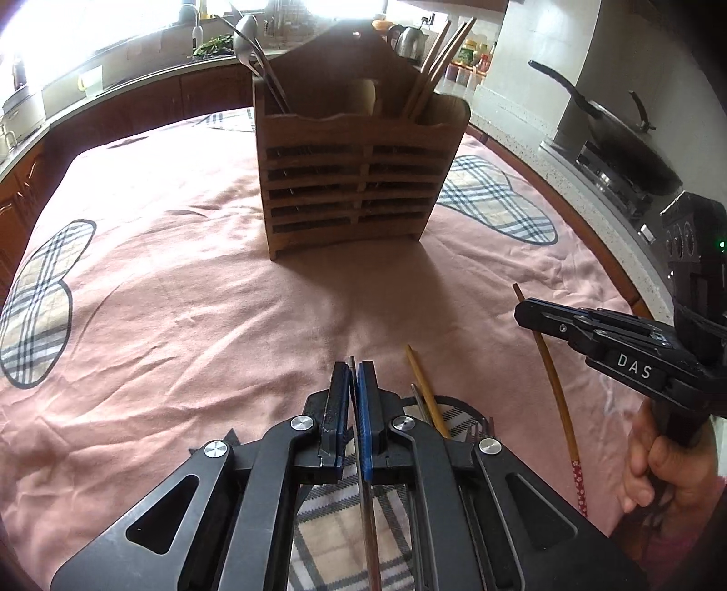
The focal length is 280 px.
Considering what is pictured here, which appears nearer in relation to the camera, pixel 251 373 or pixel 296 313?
pixel 251 373

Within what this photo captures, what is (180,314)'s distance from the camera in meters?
0.174

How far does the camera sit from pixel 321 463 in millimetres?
63

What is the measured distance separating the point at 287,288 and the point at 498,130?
54.3cm

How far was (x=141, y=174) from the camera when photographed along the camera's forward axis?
0.272m

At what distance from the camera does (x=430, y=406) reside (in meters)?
0.160

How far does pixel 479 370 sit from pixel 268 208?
0.611 ft

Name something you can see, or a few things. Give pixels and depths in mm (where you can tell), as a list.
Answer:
- thin metal utensil (368, 523)
- wok (614, 146)
- slatted utensil holder (359, 182): 186 mm
- cloth-covered counter (181, 296): 183 mm

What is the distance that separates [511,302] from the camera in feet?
0.736

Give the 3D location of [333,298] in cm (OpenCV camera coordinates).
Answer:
(-1.2, 0.0, 20.2)

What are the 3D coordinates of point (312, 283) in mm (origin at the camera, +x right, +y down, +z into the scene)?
(-27, -11, 207)

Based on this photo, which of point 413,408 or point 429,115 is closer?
point 413,408

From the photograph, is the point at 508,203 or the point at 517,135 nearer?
the point at 508,203

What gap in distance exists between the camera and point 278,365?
166 mm

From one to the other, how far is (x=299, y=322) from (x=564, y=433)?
0.753 feet

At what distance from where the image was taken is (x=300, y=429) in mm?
71

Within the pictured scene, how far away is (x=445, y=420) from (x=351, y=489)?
72 mm

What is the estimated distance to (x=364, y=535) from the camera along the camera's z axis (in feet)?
0.376
